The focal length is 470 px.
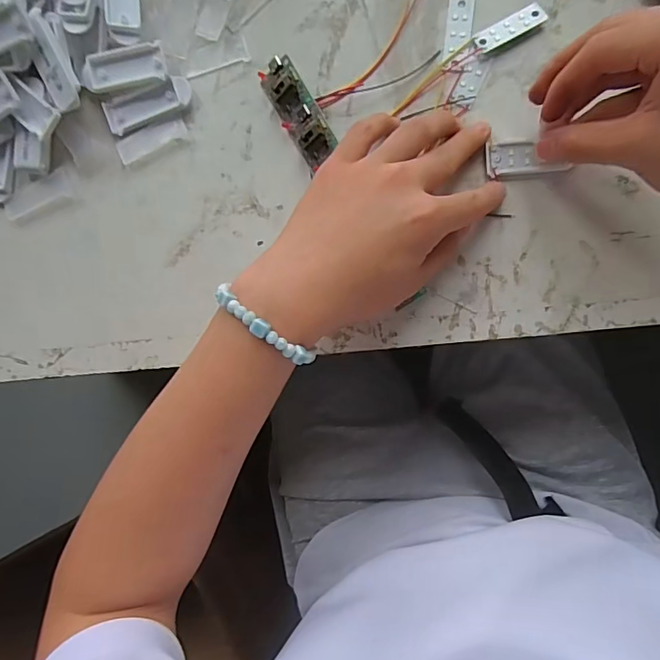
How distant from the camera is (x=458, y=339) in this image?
30.6cm

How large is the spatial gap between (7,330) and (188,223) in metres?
0.148

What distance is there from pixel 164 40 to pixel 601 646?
1.463ft

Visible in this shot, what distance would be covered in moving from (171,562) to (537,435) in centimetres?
32.4

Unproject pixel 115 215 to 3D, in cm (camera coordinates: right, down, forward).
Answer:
(-14.1, -7.4, 33.8)

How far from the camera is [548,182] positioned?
12.04 inches

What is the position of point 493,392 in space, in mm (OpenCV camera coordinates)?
(160, 62, 446)

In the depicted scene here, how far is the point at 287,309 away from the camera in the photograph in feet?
0.802

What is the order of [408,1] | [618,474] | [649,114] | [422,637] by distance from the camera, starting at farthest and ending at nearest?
1. [618,474]
2. [408,1]
3. [422,637]
4. [649,114]

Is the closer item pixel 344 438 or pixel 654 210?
pixel 654 210

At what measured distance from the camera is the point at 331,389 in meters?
0.503

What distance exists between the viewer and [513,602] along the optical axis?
0.287 m

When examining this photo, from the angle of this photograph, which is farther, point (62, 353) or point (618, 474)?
point (618, 474)

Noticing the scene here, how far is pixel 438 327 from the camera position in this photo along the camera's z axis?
1.009ft

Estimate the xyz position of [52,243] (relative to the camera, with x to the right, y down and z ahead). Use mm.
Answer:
(-185, -56, 342)

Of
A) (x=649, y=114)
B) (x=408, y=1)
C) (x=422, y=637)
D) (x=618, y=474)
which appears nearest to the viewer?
(x=649, y=114)

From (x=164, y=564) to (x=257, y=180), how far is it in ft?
0.809

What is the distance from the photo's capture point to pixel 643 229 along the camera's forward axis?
294 millimetres

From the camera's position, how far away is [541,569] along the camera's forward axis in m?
0.297

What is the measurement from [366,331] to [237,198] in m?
0.122

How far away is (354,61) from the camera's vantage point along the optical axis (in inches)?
12.72

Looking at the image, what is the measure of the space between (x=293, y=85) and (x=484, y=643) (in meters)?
0.367

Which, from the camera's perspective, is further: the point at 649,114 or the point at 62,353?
the point at 62,353
